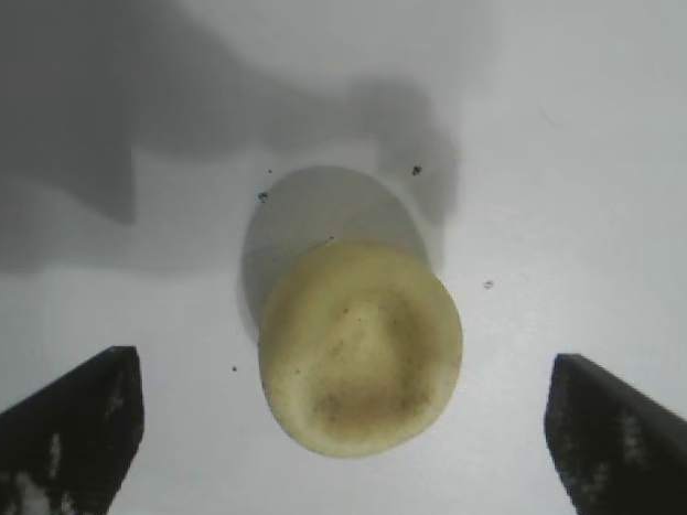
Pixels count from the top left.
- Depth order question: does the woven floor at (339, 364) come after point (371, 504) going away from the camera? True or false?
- I don't see the woven floor anywhere in the frame.
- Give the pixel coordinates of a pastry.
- (362, 346)
